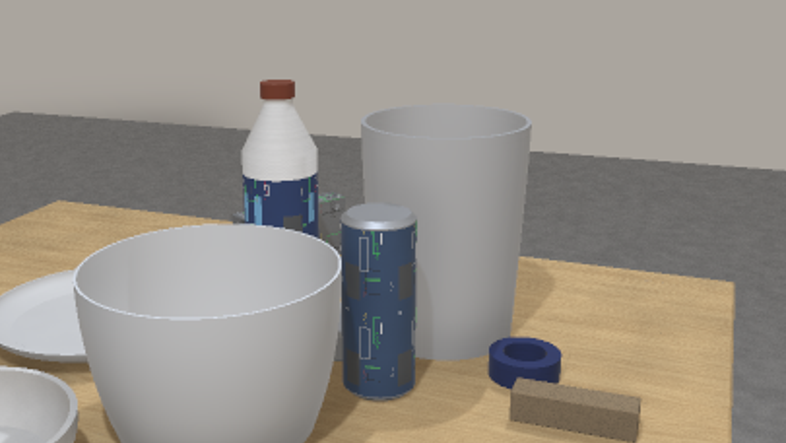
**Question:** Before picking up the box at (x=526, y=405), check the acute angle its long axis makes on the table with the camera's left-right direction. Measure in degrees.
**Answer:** 18

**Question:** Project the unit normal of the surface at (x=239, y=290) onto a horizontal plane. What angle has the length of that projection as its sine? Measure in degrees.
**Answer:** 81

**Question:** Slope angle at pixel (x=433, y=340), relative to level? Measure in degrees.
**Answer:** 86

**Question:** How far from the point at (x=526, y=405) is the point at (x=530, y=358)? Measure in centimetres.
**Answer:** 8.7

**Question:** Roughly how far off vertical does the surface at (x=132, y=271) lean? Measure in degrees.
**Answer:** 4

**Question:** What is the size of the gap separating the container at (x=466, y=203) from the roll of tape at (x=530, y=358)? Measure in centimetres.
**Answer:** 1.3

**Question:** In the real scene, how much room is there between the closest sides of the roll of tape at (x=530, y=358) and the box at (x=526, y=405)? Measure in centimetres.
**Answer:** 2.2

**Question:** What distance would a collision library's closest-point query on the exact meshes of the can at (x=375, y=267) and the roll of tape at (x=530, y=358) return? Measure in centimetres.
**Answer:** 5.7

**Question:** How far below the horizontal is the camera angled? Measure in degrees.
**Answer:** 18

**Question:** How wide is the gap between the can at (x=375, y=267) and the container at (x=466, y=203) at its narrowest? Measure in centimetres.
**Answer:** 2.2

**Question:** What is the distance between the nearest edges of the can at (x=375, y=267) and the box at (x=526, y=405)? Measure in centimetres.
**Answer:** 7.2

